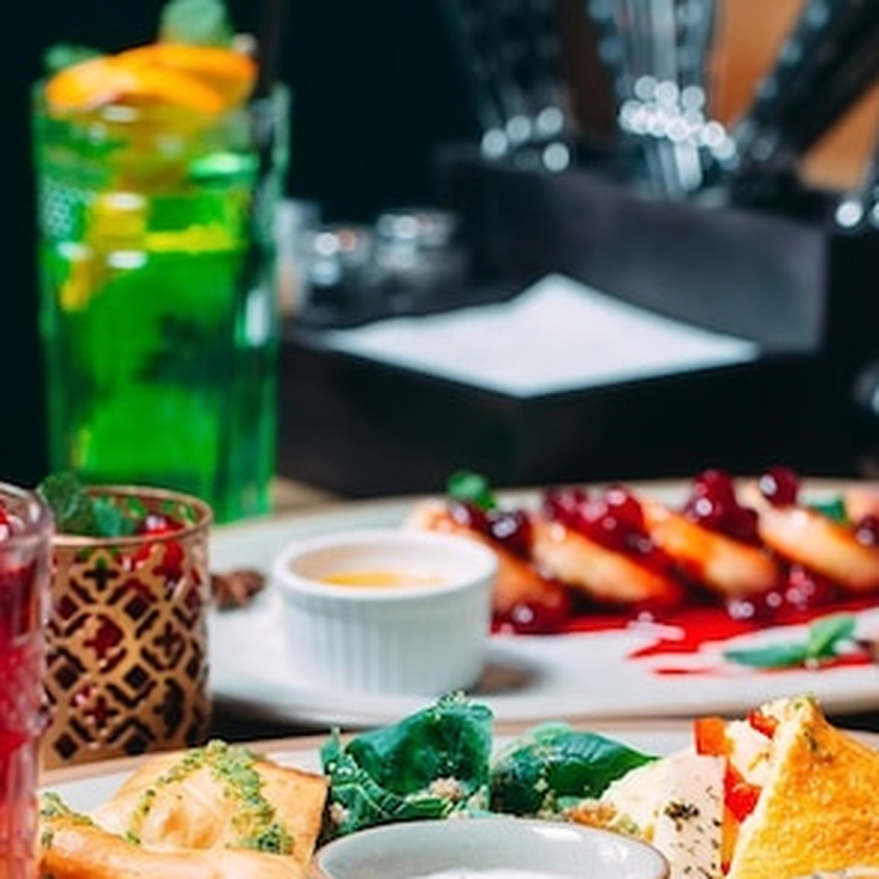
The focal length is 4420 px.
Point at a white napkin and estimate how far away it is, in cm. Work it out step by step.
Position in the image: (543, 341)
Edges: (329, 341), (755, 344)
Span in the image = √((755 − 329)² + (344 − 341)²) = 426 px
Real span ≈ 15.1 cm
Depth = focal length × real span / span in the image = 4420 × 15.1 / 426 = 156.7 cm
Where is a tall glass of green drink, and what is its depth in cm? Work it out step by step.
Position in the image: (159, 269)
Edges: (147, 49), (177, 490)
Span in the image = √((177 − 147)² + (490 − 49)²) = 442 px
Real span ≈ 14.1 cm
Depth = focal length × real span / span in the image = 4420 × 14.1 / 442 = 141.0 cm
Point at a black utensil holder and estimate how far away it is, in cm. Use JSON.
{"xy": [651, 269], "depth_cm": 165.6}
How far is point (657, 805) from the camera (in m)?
1.04
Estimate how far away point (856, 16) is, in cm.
163.8
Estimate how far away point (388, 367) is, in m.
1.51
